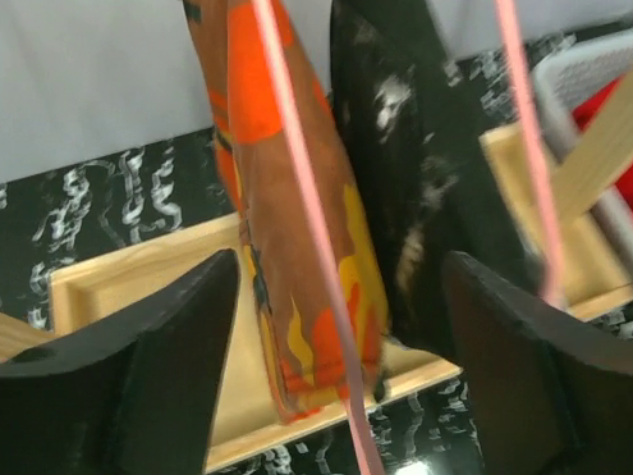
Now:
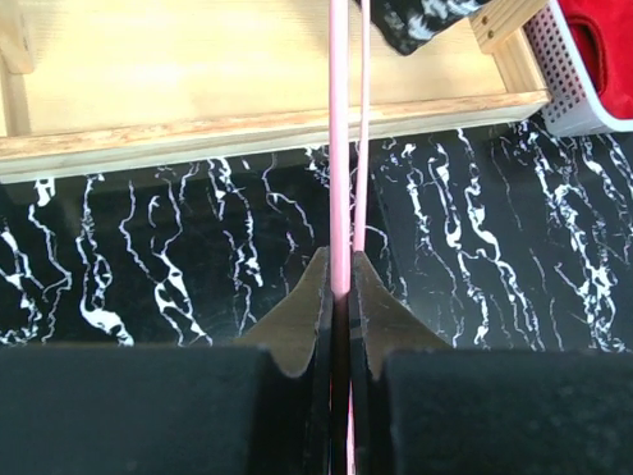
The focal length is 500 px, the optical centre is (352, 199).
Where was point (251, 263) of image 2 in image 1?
out of view
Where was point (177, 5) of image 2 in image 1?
hidden
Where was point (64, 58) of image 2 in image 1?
hidden
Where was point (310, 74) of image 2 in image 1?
hidden
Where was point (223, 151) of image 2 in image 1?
[278, 444]
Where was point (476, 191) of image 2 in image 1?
hidden
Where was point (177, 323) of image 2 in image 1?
out of view
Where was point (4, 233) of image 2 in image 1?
out of view
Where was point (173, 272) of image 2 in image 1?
out of view
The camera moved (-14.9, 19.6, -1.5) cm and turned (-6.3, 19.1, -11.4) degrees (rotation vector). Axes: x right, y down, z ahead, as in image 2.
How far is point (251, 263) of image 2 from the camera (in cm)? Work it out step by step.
Same point in image 1: out of view, so can't triangulate
Estimated depth ≈ 44.9 cm
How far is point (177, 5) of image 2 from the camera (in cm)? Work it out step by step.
Same point in image 1: hidden, so can't triangulate
Estimated depth ≈ 49.9 cm
